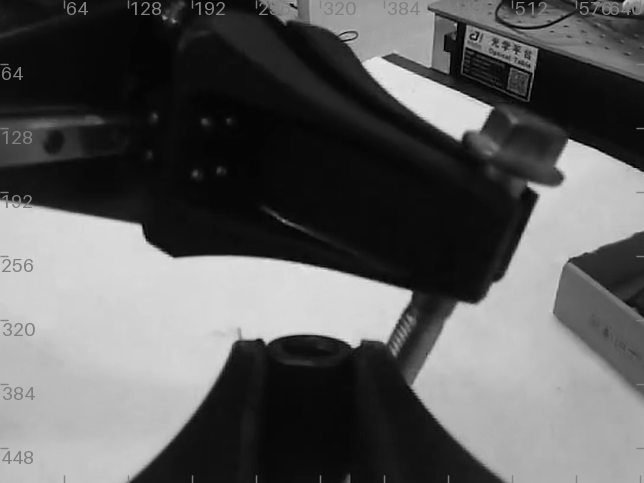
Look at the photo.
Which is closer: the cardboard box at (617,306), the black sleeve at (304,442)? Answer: The black sleeve.
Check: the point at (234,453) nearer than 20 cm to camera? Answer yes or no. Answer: Yes.
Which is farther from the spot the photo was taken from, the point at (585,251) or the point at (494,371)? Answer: The point at (585,251).
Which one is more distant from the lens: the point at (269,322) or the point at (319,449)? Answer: The point at (269,322).
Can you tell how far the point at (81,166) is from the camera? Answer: 12.2 cm.
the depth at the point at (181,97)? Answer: 10.8 cm.
